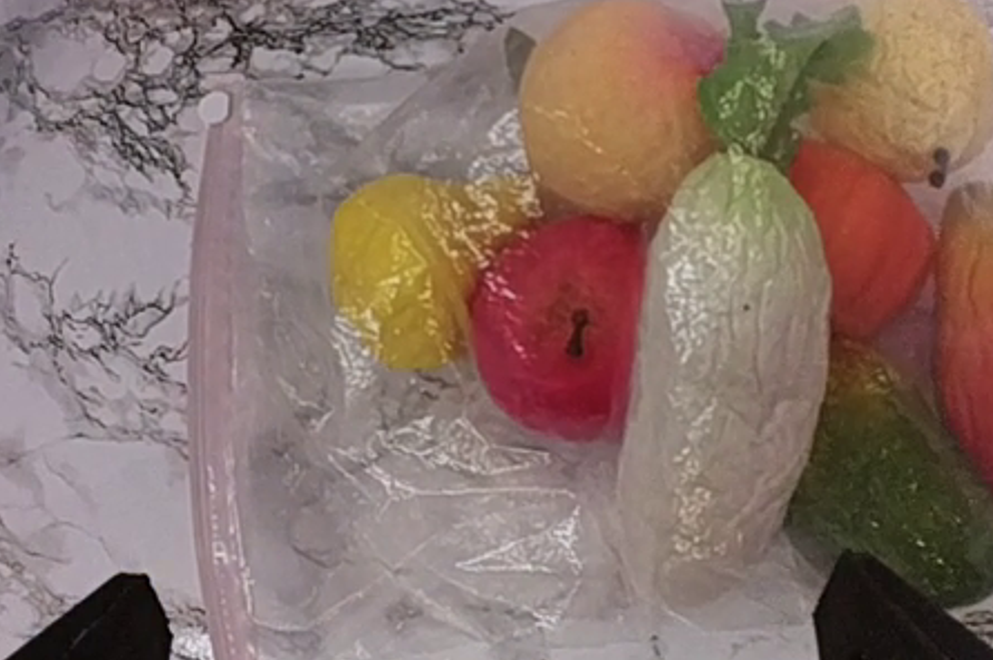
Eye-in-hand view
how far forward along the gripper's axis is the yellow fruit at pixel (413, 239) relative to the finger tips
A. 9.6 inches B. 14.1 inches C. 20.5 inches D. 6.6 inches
D.
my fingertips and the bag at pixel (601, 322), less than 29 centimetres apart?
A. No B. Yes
B.
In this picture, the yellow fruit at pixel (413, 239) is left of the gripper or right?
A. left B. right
A.
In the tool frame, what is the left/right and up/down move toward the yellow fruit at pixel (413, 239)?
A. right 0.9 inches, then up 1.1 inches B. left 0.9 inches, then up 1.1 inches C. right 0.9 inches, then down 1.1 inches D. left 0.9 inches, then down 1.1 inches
D.
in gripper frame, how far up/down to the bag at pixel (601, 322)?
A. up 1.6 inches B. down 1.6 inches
B.
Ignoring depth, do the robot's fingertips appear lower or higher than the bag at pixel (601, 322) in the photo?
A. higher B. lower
B.
